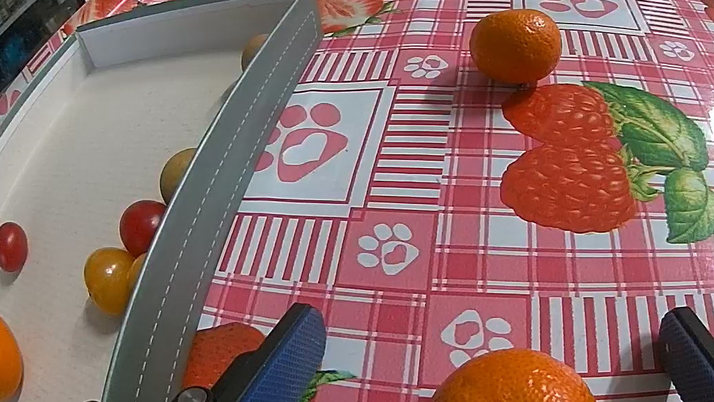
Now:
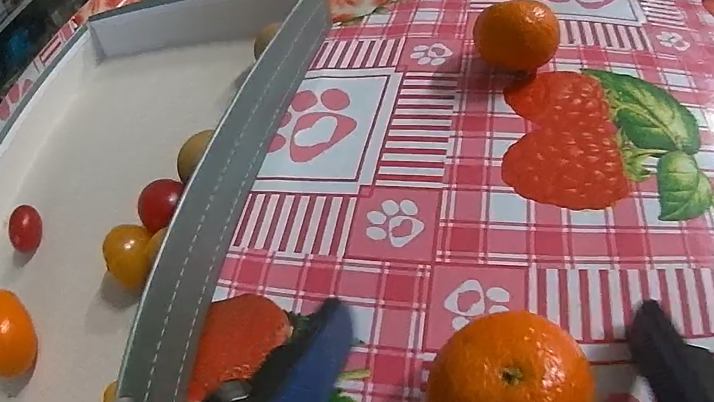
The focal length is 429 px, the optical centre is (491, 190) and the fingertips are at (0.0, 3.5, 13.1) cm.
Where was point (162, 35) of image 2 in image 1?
[151, 46]
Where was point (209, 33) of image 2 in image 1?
[199, 44]
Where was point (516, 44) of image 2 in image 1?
[515, 55]
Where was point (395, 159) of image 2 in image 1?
[388, 179]
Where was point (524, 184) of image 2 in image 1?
[525, 205]
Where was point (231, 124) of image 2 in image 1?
[215, 141]
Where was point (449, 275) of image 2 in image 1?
[446, 304]
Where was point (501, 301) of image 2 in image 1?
[501, 333]
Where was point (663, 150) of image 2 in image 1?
[670, 167]
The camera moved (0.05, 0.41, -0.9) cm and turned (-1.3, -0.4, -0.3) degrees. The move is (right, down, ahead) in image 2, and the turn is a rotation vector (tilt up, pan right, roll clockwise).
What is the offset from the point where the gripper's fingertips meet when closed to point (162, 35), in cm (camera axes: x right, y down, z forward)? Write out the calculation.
In image 1: (151, 46)
Lens distortion: too large to triangulate
Depth by eye ≈ 20.7 cm
Right of the camera ≈ -21.6 cm
Down from the camera ≈ -10.1 cm
From the fingertips = (right, down, depth) − fingertips = (-21.6, -10.1, 20.7) − (0.0, 3.5, 13.1) = (-21.6, -13.6, 7.6) cm
Would closing now pinch that exact spot? no
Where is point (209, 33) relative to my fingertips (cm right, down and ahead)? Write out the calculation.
In image 1: (199, 44)
Lens distortion: too large to triangulate
Depth by eye ≈ 20.8 cm
Right of the camera ≈ -17.2 cm
Down from the camera ≈ -9.5 cm
From the fingertips = (right, down, depth) − fingertips = (-17.2, -9.5, 20.8) − (0.0, 3.5, 13.1) = (-17.2, -13.0, 7.7) cm
Would closing now pinch that exact spot? no
